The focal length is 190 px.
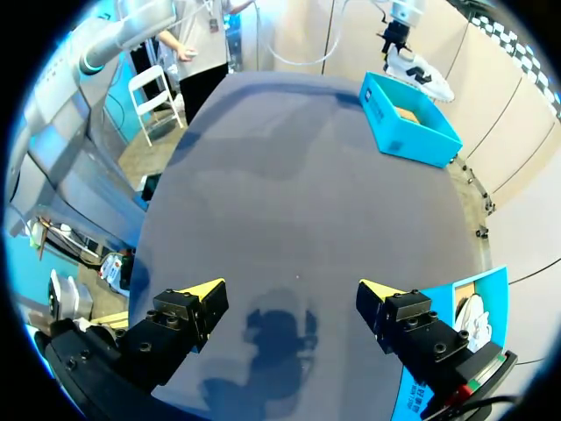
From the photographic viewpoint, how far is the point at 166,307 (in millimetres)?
62

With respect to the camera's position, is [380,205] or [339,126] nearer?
[380,205]

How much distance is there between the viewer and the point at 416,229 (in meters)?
0.40

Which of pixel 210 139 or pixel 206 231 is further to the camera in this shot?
pixel 210 139

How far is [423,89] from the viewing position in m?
0.40

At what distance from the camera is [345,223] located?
39.5 cm

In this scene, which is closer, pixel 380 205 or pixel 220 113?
pixel 380 205

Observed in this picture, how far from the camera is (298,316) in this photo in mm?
308

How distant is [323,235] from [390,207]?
19.5 cm

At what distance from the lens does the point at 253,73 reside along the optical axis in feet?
2.40

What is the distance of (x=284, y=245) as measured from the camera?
367mm

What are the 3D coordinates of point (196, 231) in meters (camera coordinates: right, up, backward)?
(-0.212, -0.034, -0.368)

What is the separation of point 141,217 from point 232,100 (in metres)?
0.64

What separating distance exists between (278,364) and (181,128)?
2.21 meters

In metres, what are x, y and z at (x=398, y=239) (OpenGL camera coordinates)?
(0.249, -0.055, -0.384)

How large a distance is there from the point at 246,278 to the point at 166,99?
2088 mm

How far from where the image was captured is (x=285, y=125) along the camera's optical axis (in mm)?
526

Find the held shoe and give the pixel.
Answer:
(422, 75)
